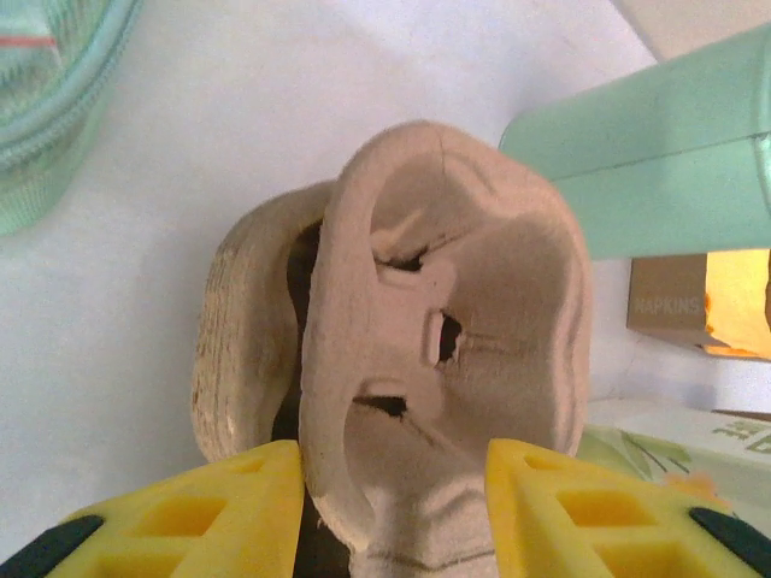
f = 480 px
(1) Which way is the mint-green cup at [657, 155], left or right of the gripper jaws?
Solution: right
(2) What's the forward offset of the mint-green cup at [657, 155] from the fingertips along the tool axis?
Solution: approximately 15.5cm
